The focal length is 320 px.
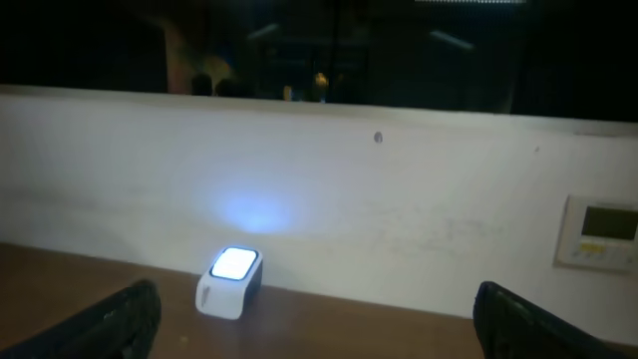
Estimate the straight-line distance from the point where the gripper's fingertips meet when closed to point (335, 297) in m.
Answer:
0.61

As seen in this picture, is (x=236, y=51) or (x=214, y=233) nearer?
(x=236, y=51)

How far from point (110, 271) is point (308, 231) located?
448 millimetres

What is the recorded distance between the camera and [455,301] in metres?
0.63

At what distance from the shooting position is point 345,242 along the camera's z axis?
2.136 ft

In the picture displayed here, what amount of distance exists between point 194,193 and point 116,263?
0.26 metres

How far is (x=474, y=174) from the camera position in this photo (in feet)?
1.92

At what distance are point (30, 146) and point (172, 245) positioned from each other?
1.365 feet

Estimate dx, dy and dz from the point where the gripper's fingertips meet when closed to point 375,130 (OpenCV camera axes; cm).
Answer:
(11.1, -12.5, 51.0)

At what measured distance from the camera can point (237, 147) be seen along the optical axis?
661mm

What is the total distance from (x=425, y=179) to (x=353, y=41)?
286mm

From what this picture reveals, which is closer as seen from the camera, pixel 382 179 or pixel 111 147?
pixel 382 179

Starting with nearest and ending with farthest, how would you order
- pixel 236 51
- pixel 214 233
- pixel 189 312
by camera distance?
pixel 189 312 → pixel 236 51 → pixel 214 233

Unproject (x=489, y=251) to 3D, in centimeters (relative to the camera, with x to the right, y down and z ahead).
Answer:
(32.5, 13.7, 60.1)

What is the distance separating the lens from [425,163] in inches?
23.50

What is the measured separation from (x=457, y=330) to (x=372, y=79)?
0.48 m

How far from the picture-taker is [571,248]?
1.859ft

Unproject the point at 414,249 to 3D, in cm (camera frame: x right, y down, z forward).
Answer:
(19.1, 13.9, 62.8)

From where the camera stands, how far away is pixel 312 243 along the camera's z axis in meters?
0.67

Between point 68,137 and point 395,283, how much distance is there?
2.587ft

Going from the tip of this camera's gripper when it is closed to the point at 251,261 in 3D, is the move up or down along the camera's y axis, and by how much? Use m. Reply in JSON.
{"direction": "down", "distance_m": 0.125}

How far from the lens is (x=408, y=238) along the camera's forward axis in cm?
62.6

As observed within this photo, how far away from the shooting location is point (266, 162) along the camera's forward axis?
0.66 meters

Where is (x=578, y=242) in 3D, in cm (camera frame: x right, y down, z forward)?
(46.1, 11.3, 56.2)

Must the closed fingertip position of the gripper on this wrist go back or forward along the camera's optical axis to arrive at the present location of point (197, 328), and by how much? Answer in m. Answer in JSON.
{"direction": "forward", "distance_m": 0.439}

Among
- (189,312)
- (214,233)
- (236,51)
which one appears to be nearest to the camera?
(189,312)
